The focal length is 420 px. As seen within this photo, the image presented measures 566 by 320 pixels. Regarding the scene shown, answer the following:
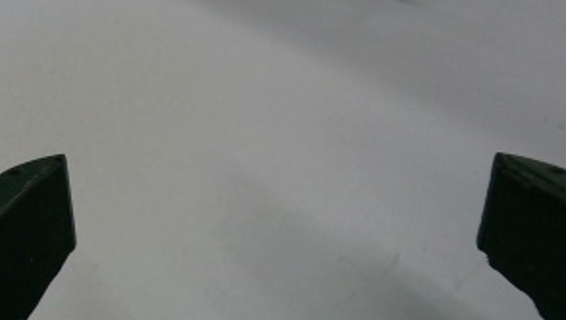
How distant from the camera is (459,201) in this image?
0.496 ft

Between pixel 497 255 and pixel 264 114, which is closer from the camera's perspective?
pixel 497 255

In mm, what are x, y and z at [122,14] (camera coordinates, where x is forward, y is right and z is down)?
(254, -103, -93)

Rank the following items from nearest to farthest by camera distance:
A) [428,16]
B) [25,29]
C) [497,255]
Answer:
[497,255], [428,16], [25,29]

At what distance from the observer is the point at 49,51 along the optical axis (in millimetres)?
242

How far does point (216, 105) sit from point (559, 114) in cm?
13.7

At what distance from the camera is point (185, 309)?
13.9 cm

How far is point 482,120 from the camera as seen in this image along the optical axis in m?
0.170

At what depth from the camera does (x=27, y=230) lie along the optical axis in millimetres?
71

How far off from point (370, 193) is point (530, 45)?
10.2 cm

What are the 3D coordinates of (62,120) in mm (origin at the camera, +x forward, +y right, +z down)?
(203, -114, -20)

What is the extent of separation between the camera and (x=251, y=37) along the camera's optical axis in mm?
221

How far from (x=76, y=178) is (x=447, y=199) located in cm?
15.1

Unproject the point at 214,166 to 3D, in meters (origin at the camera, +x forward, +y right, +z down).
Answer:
(0.173, -0.029, 0.003)

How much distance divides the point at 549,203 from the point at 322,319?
7.7 centimetres

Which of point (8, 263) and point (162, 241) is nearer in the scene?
point (8, 263)

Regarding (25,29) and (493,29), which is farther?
(25,29)

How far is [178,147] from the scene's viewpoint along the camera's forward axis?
0.182 meters

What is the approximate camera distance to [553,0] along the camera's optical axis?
0.674ft

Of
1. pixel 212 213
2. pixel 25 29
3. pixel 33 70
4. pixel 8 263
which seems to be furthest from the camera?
pixel 25 29

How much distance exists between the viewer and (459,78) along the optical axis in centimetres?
18.5

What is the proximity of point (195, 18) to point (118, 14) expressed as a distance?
5.7cm

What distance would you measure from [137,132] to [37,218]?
12.2 centimetres
